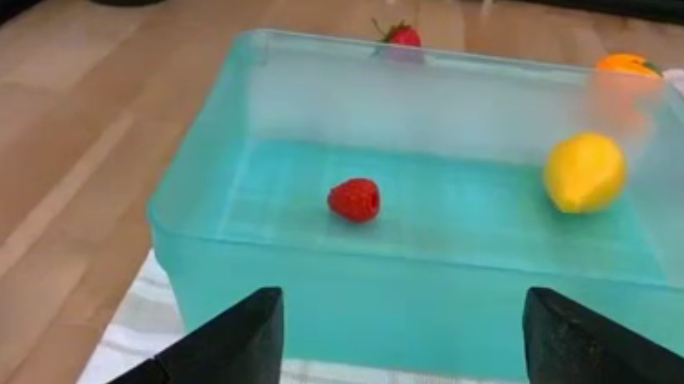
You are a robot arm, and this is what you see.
3D dist the yellow lemon at pixel <584, 175> to the red strawberry at pixel <353, 197> (meters):
0.127
the yellow lemon at pixel <584, 175> span across (meters):
0.044
distance camera to the yellow lemon at pixel <584, 175> (meters):
0.320
